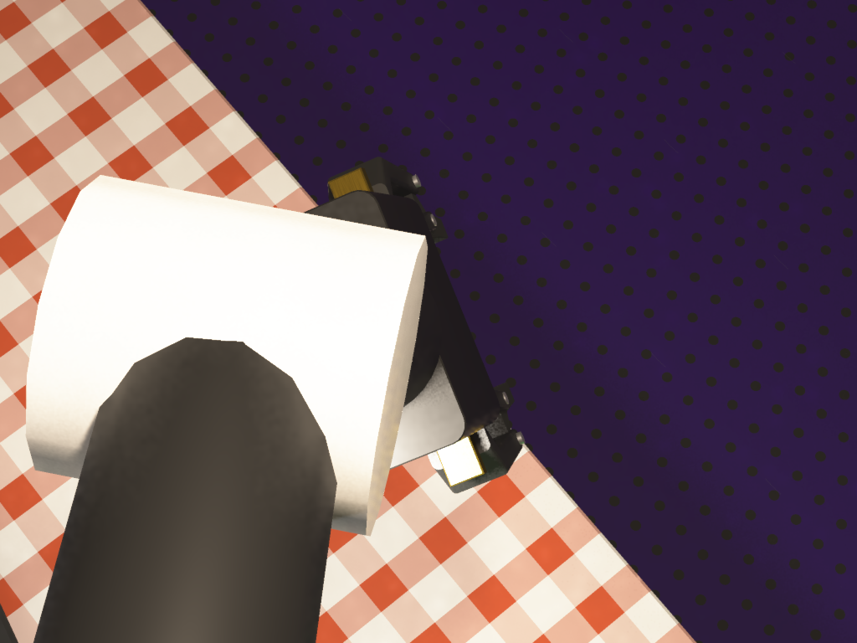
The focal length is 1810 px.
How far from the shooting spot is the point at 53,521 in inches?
39.24

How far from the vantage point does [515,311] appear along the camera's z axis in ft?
6.69

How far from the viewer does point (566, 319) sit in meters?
2.04

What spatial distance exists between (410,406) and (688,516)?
4.846ft

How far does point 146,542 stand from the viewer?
331mm

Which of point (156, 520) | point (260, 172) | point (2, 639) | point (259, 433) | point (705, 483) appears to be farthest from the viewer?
point (705, 483)

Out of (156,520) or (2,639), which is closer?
(156,520)

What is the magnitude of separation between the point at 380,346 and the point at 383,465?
1.73 inches

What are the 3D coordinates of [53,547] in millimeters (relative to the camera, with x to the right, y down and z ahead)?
(-205, 124, 992)

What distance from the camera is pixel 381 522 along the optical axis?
1.00 meters

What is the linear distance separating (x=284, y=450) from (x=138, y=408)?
0.100ft

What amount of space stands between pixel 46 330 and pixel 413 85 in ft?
5.86

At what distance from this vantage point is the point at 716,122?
2126mm

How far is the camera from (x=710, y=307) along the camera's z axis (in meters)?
2.04

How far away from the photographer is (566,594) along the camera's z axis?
3.235 ft

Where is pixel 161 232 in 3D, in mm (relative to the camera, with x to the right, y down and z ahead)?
(-56, -19, 383)

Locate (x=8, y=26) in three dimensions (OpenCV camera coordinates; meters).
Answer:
(-0.256, -0.180, 1.105)

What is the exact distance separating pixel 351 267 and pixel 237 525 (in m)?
0.07

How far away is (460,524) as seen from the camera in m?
1.00

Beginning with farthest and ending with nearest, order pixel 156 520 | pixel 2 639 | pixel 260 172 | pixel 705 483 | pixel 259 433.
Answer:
pixel 705 483 > pixel 260 172 > pixel 2 639 > pixel 259 433 > pixel 156 520

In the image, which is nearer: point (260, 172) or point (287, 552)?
point (287, 552)

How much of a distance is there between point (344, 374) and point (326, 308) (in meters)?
0.01

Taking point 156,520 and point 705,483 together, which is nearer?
point 156,520
